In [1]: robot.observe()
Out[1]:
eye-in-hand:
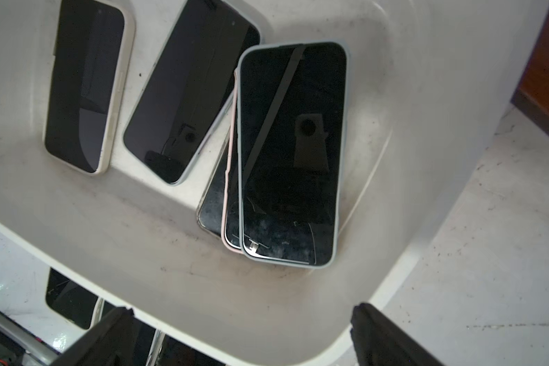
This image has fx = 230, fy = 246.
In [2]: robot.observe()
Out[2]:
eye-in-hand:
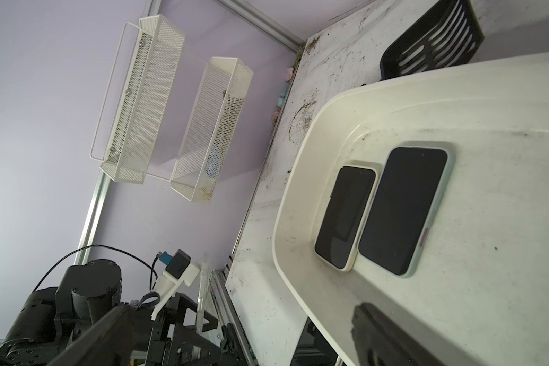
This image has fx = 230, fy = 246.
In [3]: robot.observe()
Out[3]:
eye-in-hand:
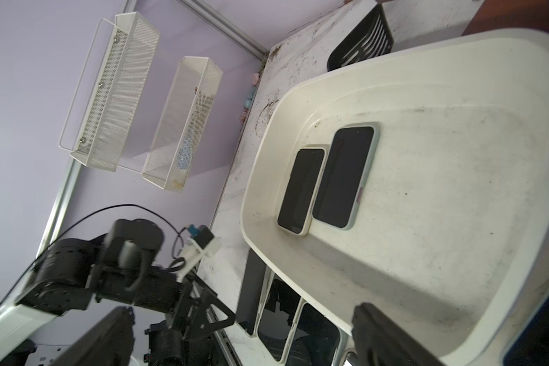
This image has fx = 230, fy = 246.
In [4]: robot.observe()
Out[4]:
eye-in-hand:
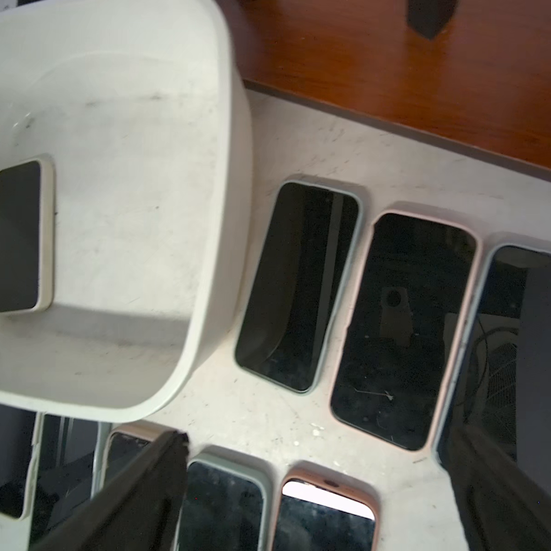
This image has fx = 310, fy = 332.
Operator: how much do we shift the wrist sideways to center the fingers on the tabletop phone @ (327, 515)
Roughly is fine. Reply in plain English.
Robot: Around 8 mm right.
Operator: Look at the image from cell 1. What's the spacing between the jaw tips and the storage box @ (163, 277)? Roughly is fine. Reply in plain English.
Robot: Estimated at 126 mm.
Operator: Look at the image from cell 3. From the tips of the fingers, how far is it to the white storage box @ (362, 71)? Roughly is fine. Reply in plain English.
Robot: approx 330 mm
